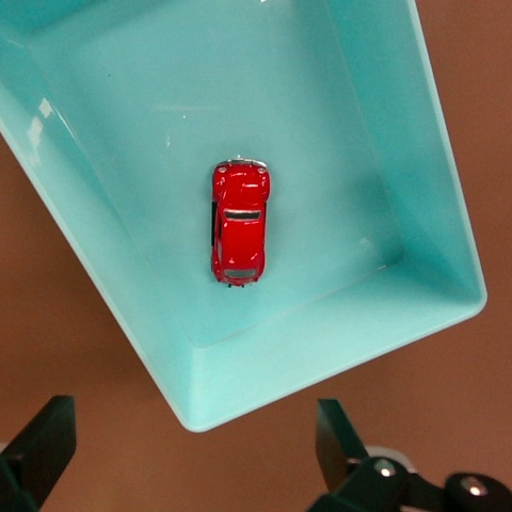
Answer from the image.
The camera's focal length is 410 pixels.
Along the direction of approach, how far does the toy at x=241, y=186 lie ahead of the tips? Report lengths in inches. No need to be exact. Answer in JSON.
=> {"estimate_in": 7}
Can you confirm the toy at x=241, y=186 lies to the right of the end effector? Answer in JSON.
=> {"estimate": true}
